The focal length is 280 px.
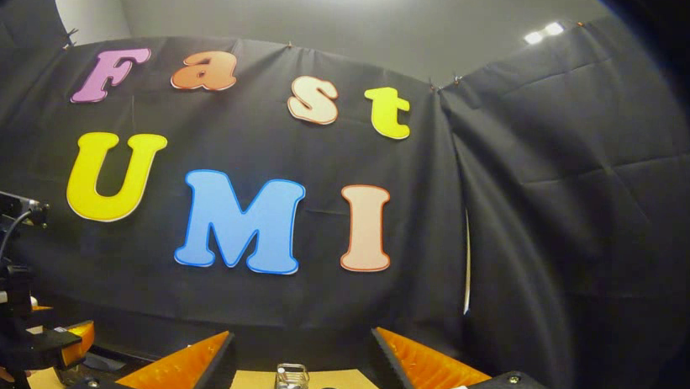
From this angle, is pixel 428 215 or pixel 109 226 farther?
pixel 428 215

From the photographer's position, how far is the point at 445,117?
3.553 ft

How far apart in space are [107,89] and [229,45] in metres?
0.498

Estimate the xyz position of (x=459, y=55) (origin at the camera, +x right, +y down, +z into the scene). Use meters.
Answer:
(0.855, -1.122, 1.552)

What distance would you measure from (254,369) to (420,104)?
1.245m

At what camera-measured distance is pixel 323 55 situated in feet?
3.209

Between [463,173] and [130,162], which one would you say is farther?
[463,173]

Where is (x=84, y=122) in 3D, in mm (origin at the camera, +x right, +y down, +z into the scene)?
(-814, -309, 529)

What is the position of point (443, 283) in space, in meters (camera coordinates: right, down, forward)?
(0.346, 0.327, 0.827)

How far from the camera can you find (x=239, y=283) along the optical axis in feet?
2.005

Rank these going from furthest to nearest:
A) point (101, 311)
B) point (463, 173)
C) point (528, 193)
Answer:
1. point (463, 173)
2. point (528, 193)
3. point (101, 311)

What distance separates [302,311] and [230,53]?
1.025m

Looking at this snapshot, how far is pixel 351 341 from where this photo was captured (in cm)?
68.5

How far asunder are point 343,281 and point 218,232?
14.87 inches

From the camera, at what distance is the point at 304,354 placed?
24.53 inches

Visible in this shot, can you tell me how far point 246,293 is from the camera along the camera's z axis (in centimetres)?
61.2

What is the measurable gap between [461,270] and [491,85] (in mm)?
833

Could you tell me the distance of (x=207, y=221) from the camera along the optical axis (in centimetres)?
62.0

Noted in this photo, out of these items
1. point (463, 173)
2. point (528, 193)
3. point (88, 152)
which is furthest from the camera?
point (463, 173)

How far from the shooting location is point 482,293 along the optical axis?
775 millimetres

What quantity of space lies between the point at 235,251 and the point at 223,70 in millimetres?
696

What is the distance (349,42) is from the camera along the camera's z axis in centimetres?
145.9

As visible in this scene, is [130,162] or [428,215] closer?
[130,162]
